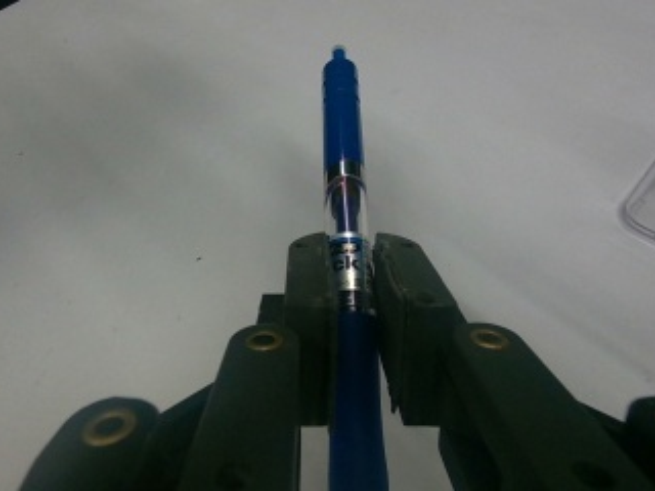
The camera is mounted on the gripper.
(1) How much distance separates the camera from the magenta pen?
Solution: Magenta pen not found.
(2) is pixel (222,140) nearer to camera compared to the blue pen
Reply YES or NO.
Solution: NO.
